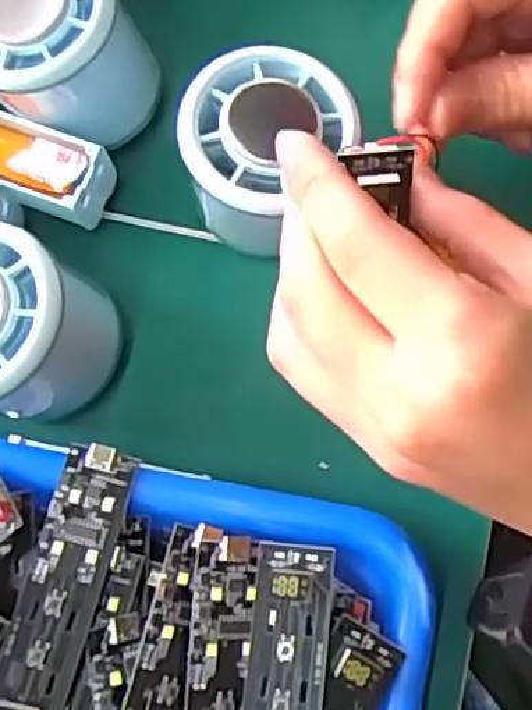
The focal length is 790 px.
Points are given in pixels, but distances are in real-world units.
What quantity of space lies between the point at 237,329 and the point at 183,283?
0.092 ft

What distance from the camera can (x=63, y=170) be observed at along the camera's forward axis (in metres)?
0.29

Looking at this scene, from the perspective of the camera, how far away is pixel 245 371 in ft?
0.98

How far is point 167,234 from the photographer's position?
31.3cm

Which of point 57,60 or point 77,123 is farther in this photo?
point 77,123

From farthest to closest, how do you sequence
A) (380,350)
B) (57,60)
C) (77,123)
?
1. (77,123)
2. (57,60)
3. (380,350)

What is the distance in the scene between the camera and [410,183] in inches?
9.06

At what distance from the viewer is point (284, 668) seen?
24.2cm

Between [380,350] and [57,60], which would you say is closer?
[380,350]

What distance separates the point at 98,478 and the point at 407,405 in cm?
11.8

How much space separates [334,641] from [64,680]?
3.24 inches

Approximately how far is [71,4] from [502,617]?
9.72 inches

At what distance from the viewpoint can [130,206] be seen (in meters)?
0.32

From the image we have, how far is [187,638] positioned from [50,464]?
7.1cm

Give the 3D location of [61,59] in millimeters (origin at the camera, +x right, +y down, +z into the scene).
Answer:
(-66, -98, 264)

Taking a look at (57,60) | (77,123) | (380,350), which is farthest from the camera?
(77,123)

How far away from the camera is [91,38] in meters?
0.27

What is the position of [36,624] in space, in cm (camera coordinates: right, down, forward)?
(-6.8, 8.1, 25.8)

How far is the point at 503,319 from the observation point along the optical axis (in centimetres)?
17.9

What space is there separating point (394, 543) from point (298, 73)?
15.7 centimetres

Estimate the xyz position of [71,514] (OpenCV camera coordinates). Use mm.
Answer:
(-60, 49, 264)

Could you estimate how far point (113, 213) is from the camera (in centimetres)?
31.6
